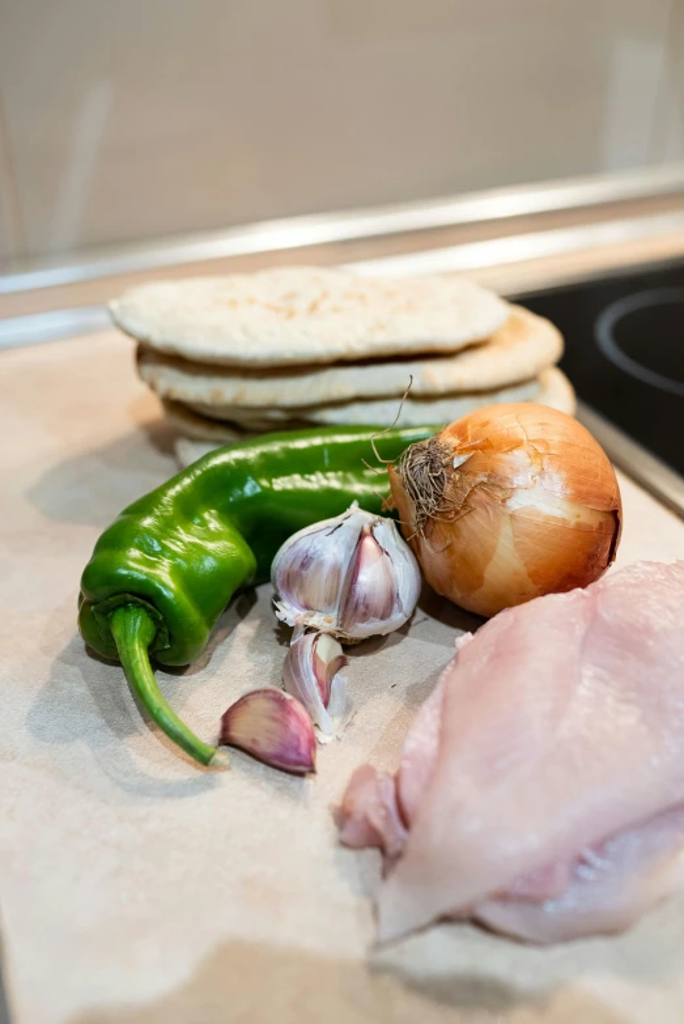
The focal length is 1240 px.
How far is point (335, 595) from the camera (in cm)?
43.0
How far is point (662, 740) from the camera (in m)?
0.36
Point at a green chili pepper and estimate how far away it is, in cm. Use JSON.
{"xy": [217, 547], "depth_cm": 44.4}
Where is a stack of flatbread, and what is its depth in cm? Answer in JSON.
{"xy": [335, 349], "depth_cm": 48.8}
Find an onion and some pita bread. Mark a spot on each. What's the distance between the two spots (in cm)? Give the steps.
Onion: pixel (508, 505), depth ~ 41.7 cm
Pita bread: pixel (365, 377), depth ~ 50.1 cm
Difference in the image plane ~ 7.0 cm
Depth difference = 50.1 - 41.7 = 8.4 cm
Total distance = sqrt(difference in the image plane**2 + depth difference**2) = sqrt(7.0**2 + 8.4**2) = 10.9 cm
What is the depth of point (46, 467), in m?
0.55
